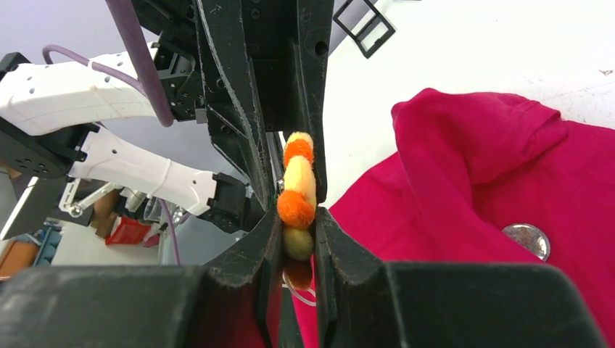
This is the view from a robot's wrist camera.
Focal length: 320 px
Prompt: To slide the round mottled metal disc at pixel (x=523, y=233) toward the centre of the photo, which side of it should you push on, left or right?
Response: Right

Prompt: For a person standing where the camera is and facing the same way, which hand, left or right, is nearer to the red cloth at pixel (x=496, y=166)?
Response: Right

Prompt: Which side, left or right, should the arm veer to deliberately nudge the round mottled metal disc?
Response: Right

